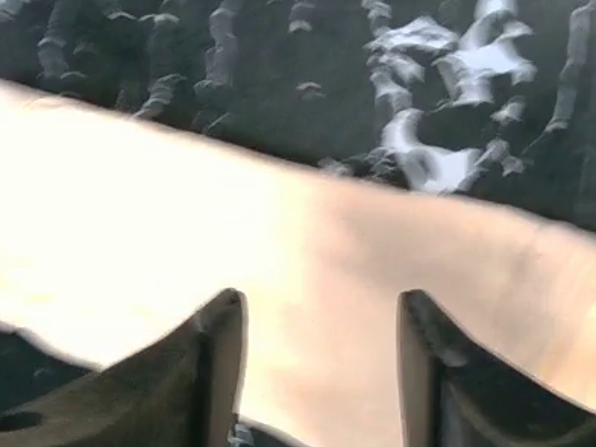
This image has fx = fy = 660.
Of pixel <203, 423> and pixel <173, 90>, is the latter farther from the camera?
Yes
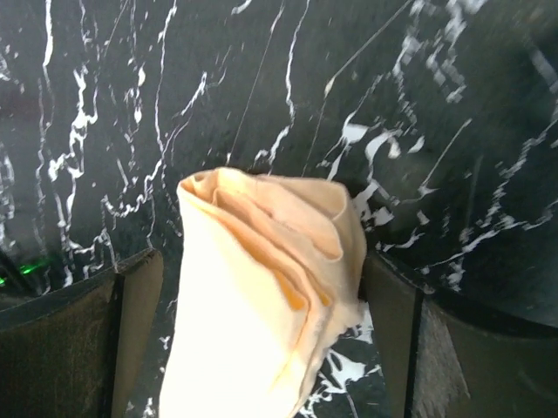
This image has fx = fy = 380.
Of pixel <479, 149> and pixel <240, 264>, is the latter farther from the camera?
Yes
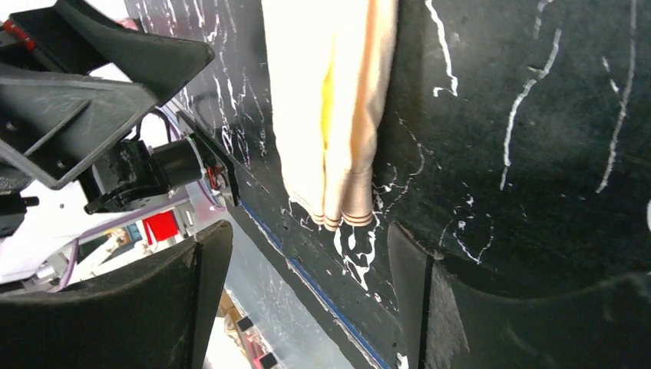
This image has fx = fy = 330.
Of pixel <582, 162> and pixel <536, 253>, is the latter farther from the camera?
Yes
